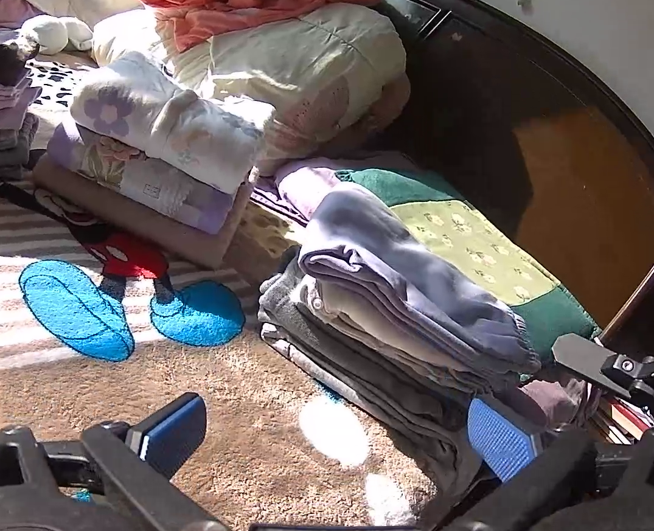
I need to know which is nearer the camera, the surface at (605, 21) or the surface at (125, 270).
the surface at (125, 270)

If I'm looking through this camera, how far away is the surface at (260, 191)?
694 millimeters

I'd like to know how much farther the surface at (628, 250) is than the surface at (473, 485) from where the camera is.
309 millimeters

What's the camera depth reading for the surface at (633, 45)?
751 millimeters

